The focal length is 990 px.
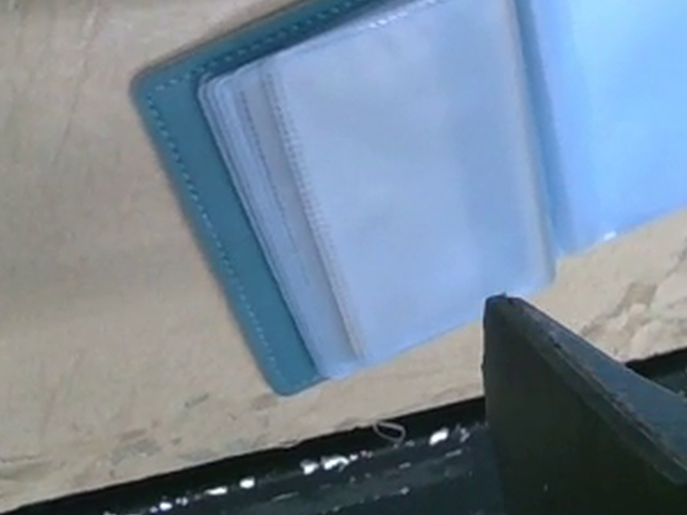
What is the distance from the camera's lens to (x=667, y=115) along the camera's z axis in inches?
9.64

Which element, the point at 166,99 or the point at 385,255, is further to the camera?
the point at 385,255

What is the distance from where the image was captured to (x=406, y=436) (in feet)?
0.967

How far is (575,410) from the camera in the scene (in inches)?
4.21

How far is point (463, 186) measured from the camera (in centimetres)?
23.1

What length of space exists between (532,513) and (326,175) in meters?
0.108

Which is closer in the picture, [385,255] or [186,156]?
[186,156]

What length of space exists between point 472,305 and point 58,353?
0.335ft

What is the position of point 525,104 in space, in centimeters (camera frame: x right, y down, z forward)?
(4.1, -3.5, 22.4)

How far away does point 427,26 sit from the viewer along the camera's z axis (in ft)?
0.664

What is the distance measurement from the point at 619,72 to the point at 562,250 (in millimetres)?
54

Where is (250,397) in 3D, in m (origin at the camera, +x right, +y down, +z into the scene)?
(-0.025, 0.036, 0.263)

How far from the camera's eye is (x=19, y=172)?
198 millimetres

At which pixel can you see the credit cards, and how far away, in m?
(411,177), 0.224 m

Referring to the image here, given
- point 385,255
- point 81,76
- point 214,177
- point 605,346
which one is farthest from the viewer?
point 605,346

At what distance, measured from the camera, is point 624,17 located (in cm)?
22.3

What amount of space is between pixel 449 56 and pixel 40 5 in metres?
0.085

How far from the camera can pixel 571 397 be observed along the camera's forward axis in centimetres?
10.9
